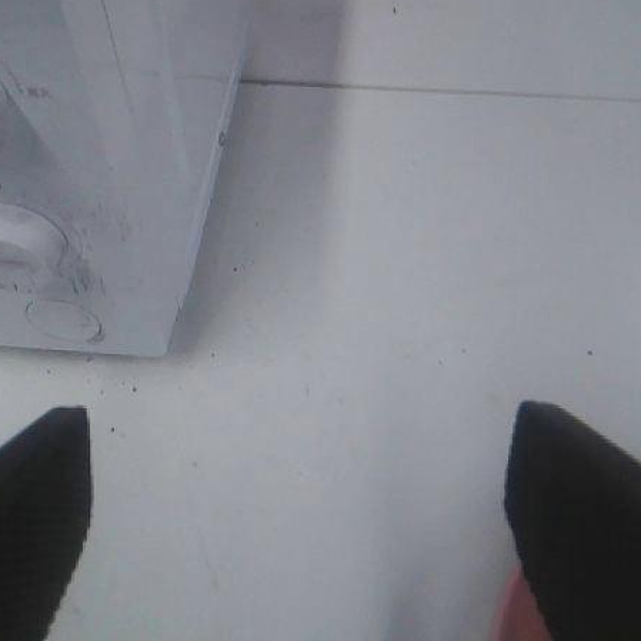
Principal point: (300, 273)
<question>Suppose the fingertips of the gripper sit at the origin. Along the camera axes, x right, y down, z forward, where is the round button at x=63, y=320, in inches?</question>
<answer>(-4.5, -0.3, 9.0)</answer>
